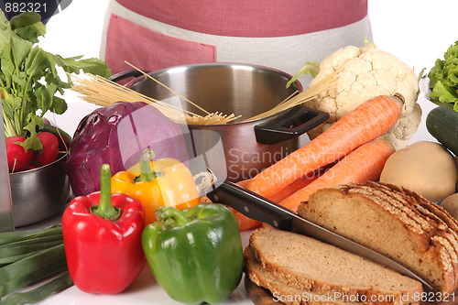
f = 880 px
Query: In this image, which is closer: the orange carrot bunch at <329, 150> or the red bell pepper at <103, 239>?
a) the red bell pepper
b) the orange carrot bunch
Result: a) the red bell pepper
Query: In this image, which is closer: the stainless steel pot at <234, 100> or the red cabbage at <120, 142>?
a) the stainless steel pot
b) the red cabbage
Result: b) the red cabbage
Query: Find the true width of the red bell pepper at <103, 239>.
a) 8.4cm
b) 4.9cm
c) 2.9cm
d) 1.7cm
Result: a) 8.4cm
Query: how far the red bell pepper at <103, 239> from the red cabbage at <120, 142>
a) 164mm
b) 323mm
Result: a) 164mm
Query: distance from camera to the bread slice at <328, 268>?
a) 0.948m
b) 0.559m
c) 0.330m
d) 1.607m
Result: a) 0.948m
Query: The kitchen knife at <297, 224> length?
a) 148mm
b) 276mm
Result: b) 276mm
